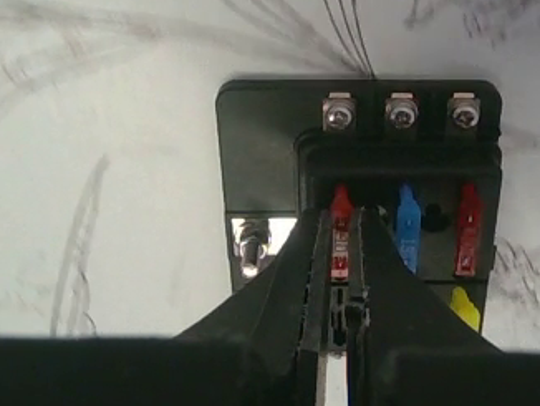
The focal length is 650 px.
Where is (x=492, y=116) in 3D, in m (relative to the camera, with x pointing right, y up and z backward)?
(0.056, 0.021, -0.157)

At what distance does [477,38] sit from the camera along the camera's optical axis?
15.1 cm

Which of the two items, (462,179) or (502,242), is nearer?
(462,179)

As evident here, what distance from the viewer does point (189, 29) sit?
0.511 feet

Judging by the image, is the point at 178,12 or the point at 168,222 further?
the point at 168,222

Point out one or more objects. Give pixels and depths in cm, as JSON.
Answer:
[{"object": "red fuse", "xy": [342, 216], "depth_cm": 13.8}, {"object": "worktop", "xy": [10, 161], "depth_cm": 17.9}, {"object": "fuse box", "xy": [259, 136], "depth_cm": 16.3}]

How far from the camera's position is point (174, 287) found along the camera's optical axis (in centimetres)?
19.7

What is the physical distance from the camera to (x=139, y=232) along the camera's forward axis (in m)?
0.188

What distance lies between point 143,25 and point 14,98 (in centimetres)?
3.9

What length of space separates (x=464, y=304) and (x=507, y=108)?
5.1cm

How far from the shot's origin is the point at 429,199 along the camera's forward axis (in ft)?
0.500

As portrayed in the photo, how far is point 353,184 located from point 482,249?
0.037 metres

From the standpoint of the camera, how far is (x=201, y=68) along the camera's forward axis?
16.1cm

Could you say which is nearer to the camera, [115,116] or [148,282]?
[115,116]

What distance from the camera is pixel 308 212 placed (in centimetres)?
13.9

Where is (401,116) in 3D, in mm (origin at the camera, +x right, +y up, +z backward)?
(32, 21, -156)

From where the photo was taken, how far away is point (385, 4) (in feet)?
0.487
